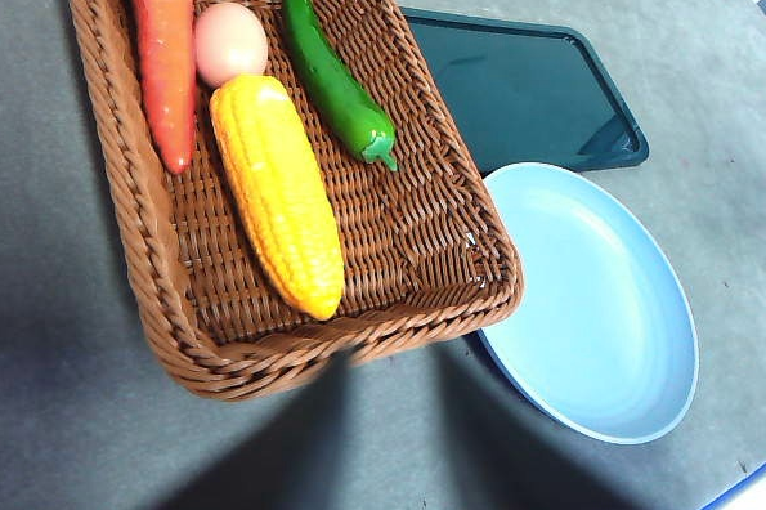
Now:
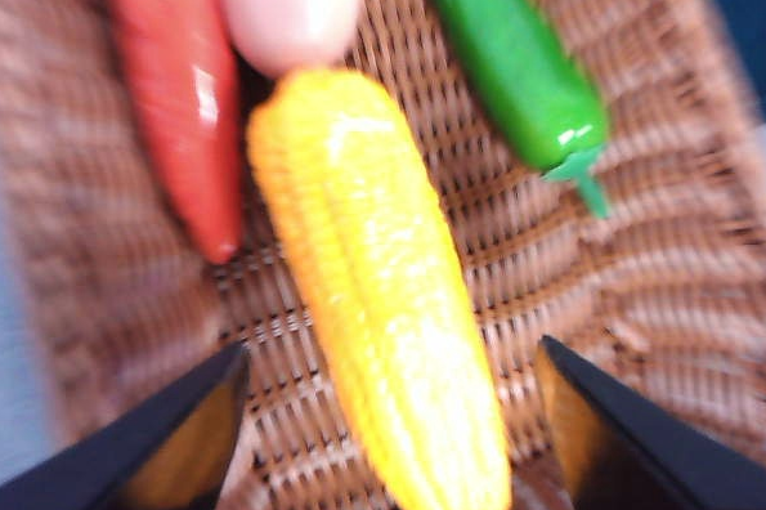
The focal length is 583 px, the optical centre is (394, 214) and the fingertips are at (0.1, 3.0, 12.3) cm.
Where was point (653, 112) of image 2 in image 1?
[417, 130]
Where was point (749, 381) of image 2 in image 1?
[470, 256]
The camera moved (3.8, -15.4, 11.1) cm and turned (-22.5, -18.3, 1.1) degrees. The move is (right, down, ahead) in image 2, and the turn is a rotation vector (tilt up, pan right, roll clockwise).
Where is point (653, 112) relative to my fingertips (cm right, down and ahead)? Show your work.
Same point in image 1: (417, 130)
Lens distortion: small
With the camera's turn undone = (417, 130) rotated by (22.5, 18.3, -1.1) degrees = (631, -154)
Parallax in y = -154 - 112 = -266 px
Pixels from centre = -154 - 214 = -368 px
Depth = (focal length * move down - pixels from centre * move ahead) / parallax = (583 * (-15.4) - (-368) * 11.1) / (-266) = (-8978.2 - (-4084.8)) / (-266) = -4893.4 / (-266) = 18.4 cm
Right of the camera = (x - centre x) * depth / focal length = (653 - 394) * 18.4 / 583 = 8.2 cm
Down from the camera = (y - centre y) * depth / focal length = (112 - 214) * 18.4 / 583 = -3.2 cm
From the fingertips = (right, down, depth) - fingertips = (8.2, -3.2, 18.4) - (0.1, 3.0, 12.3) = (8.1, -6.2, 6.1) cm
Between the fingers? no
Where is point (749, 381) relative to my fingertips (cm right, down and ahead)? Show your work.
Same point in image 1: (470, 256)
Lens distortion: small
With the camera's turn undone = (470, 256) rotated by (22.5, 18.3, -1.1) degrees = (686, 6)
Parallax in y = 6 - 381 = -375 px
Pixels from centre = 6 - 214 = -208 px
Depth = (focal length * move down - pixels from centre * move ahead) / parallax = (583 * (-15.4) - (-208) * 11.1) / (-375) = (-8978.2 - (-2308.8)) / (-375) = -6669.4 / (-375) = 17.8 cm
Right of the camera = (x - centre x) * depth / focal length = (749 - 394) * 17.8 / 583 = 10.8 cm
Down from the camera = (y - centre y) * depth / focal length = (381 - 214) * 17.8 / 583 = 5.1 cm
From the fingertips = (right, down, depth) - fingertips = (10.8, 5.1, 17.8) - (0.1, 3.0, 12.3) = (10.7, 2.1, 5.5) cm
Between the fingers? no
